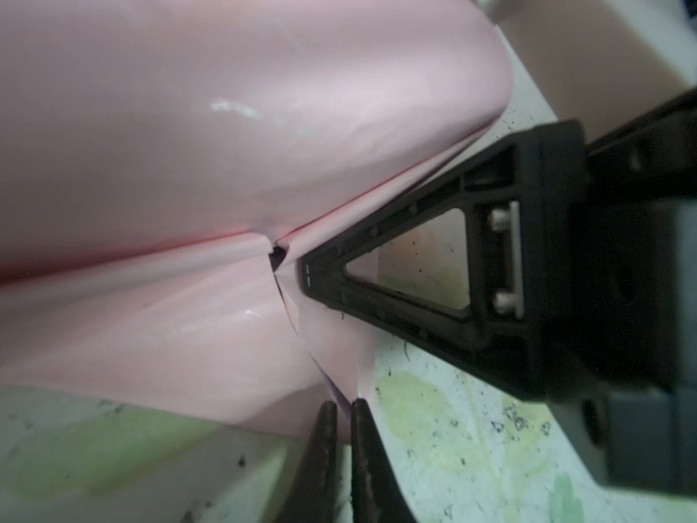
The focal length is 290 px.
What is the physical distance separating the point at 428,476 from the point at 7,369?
0.127 meters

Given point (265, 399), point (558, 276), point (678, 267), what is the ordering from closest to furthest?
1. point (678, 267)
2. point (558, 276)
3. point (265, 399)

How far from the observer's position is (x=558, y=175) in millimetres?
69

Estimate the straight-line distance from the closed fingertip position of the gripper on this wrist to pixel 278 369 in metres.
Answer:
0.026

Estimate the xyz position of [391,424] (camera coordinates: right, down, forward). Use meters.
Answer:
(0.016, 0.055, 0.109)

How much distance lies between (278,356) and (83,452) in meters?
0.052

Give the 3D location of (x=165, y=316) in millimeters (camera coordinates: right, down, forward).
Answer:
(-55, 15, 88)

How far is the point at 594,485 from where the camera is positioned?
13.3 cm

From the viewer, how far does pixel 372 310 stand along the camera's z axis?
0.104 meters

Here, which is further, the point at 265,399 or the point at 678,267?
the point at 265,399

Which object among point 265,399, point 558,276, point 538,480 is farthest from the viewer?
point 538,480

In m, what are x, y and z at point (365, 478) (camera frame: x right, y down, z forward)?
(0.004, 0.044, 0.066)

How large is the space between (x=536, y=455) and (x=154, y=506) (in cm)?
13.9

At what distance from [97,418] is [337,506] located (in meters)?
0.071

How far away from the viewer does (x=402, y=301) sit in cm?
10.0

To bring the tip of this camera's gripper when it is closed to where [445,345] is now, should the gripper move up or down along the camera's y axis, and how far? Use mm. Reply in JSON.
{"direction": "up", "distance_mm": 24}

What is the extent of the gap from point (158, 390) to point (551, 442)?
0.517 ft

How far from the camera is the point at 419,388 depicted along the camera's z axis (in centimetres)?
11.9

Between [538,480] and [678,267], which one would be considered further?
[538,480]

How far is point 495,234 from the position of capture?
0.081 m

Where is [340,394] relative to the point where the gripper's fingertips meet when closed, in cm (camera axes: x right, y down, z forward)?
(-0.2, -0.5, 0.8)

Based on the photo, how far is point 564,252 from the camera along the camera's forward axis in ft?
0.232

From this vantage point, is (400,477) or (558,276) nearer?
(558,276)

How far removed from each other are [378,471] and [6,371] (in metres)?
0.095

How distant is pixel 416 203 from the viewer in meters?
0.089

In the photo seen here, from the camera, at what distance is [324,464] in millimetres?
69

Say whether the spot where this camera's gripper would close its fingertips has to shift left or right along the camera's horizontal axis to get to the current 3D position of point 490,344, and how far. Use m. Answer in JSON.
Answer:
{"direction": "right", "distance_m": 0.041}
